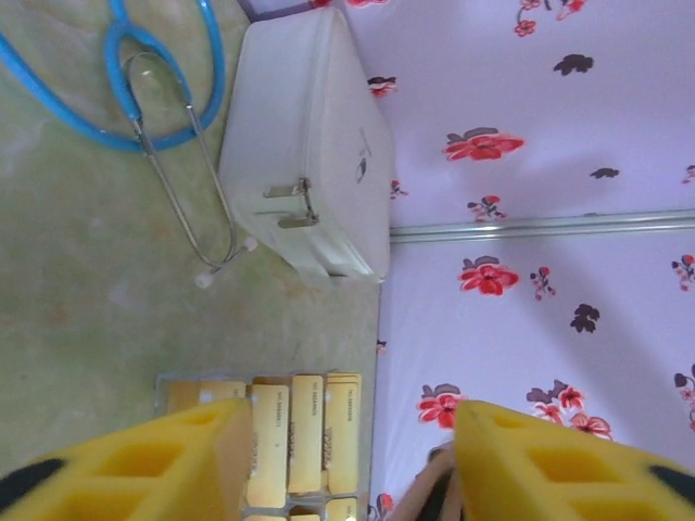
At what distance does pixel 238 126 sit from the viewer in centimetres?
37.3

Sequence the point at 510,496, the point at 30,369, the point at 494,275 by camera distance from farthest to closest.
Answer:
the point at 494,275
the point at 30,369
the point at 510,496

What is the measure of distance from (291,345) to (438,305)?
0.475 metres

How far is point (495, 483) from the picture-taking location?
0.223 feet

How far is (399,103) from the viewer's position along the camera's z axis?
22.82 inches

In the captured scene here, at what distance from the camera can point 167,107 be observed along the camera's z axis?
316 mm

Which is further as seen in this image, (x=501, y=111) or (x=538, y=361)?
(x=538, y=361)

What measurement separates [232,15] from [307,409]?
0.366 metres

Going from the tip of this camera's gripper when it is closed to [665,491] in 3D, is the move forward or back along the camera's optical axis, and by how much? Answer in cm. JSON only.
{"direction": "back", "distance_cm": 3.9}

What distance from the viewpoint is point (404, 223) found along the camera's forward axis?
93.2 centimetres

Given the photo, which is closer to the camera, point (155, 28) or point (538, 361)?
point (155, 28)

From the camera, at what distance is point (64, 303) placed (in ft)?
0.767

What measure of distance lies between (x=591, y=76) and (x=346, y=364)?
0.517m

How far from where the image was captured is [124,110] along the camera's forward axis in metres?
0.267

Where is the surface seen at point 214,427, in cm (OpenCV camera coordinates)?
(-2.4, 3.0, 7.5)

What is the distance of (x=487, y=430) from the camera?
2.91 inches

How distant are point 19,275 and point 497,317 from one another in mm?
800

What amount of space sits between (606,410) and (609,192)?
1.269ft

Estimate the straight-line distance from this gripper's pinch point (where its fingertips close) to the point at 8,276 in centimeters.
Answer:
20.3

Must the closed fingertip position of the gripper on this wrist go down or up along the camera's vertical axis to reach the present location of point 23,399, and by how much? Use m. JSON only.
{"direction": "down", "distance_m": 0.040}

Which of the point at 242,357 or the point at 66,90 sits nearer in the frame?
the point at 66,90

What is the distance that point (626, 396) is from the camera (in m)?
0.741

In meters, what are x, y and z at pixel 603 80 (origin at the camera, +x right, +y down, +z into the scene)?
(0.314, -0.221, 0.519)

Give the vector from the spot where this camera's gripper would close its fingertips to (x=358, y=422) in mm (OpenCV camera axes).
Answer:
(8, 108, 265)

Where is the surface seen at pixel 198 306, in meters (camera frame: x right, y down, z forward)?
(-0.120, 0.037, 0.341)

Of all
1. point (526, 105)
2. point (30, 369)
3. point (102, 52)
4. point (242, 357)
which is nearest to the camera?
point (30, 369)

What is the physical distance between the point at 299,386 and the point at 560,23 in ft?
1.489
